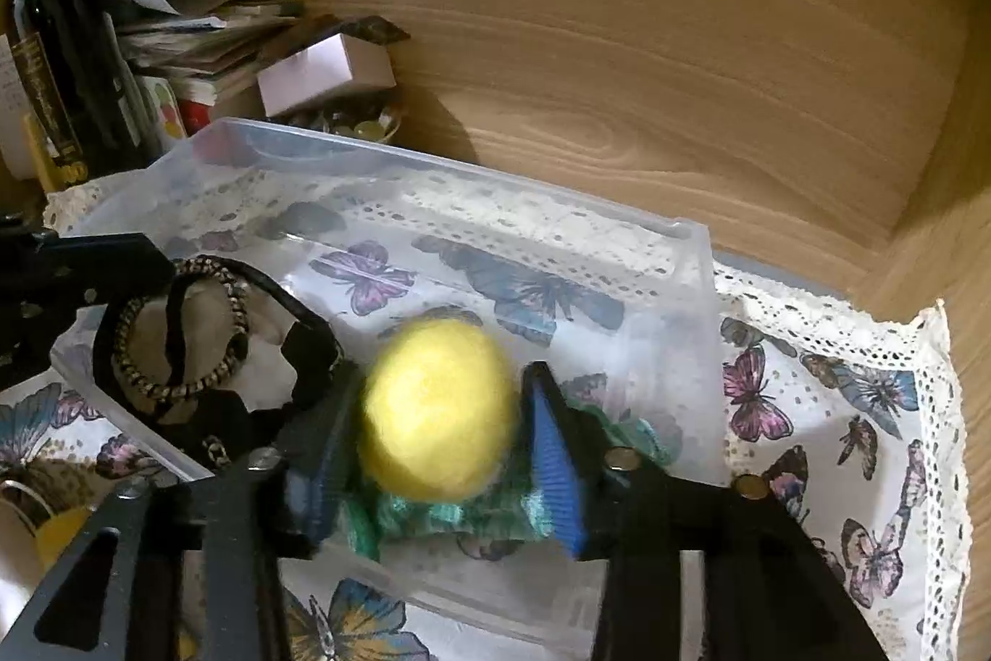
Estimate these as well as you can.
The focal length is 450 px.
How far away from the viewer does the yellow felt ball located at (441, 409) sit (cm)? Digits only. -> 9.1
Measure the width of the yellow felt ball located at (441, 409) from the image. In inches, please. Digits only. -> 1.4
